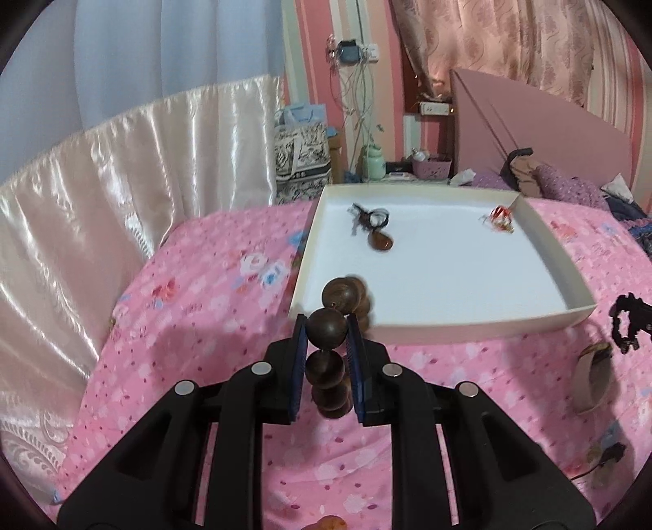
[request] Does pixel (x=130, y=395) or pixel (x=402, y=395) sit farther from the camera?
[reply] pixel (x=130, y=395)
[request] Need the closer of pixel (x=208, y=199) and pixel (x=177, y=157) to the camera.
[reply] pixel (x=177, y=157)
[request] Quick sanity check: pixel (x=503, y=177) more than 2000mm out from the camera? True or false?
[reply] false
[request] Depth to pixel (x=265, y=258), please.
[reply] 297mm
[request] How far is pixel (x=258, y=197) from me, looking through this camera?
[reply] 659mm
[request] Could you tell me how far apart pixel (x=208, y=199) and pixel (x=265, y=258) really are?
[reply] 341mm
